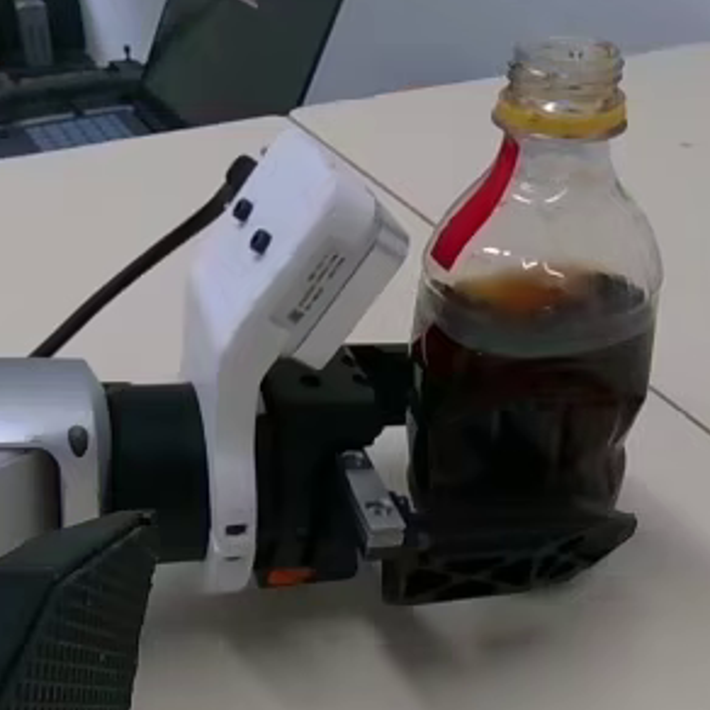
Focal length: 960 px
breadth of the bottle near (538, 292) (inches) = 2.4
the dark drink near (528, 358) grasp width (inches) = 2.4
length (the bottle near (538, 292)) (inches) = 4.8
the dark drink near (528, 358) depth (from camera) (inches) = 9.4
